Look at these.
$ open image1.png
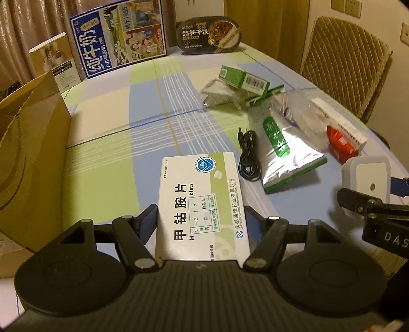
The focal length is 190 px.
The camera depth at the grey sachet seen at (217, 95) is three hundred eleven millimetres.
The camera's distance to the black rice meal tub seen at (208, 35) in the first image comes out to five hundred nine millimetres.
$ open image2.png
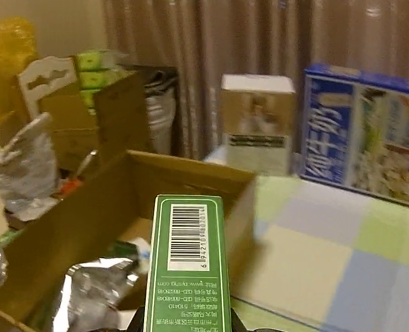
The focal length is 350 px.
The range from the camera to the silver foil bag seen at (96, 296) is three hundred eighty-one millimetres.
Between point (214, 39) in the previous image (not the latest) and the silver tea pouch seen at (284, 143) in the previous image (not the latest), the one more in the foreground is the silver tea pouch seen at (284, 143) in the previous image (not the latest).
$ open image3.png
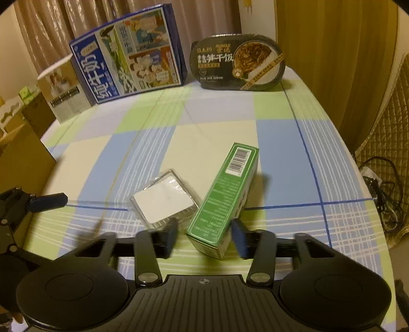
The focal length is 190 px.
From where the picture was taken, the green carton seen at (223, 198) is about one hundred seventy-three millimetres away.
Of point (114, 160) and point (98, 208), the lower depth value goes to point (98, 208).
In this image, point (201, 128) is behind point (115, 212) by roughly eighty millimetres.
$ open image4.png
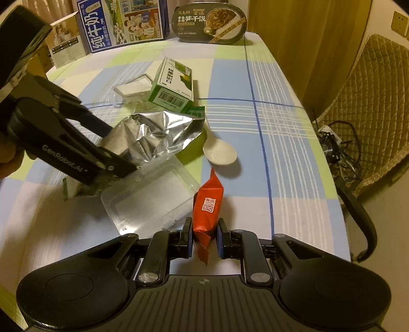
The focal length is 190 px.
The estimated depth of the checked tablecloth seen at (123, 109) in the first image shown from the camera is three hundred fifty-five millimetres.
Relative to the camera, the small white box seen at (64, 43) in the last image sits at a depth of four hundred seven millimetres.
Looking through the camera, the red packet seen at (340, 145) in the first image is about two hundred twenty-two millimetres away.
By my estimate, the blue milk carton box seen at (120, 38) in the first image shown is four hundred fifty-four millimetres from the camera.
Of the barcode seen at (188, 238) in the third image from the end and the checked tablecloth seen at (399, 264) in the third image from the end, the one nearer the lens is the barcode.
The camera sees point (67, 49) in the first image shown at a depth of three hundred ninety millimetres.
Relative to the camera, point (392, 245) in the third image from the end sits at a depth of five hundred twenty-two millimetres.
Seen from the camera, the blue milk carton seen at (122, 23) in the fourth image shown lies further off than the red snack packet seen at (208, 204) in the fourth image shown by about two hundred eighty-six millimetres.
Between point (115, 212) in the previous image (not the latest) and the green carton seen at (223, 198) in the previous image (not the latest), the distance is one hundred sixty-six millimetres.
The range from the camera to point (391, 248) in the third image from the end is five hundred fourteen millimetres.
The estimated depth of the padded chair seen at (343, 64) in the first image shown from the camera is five hundred eighty-eight millimetres.
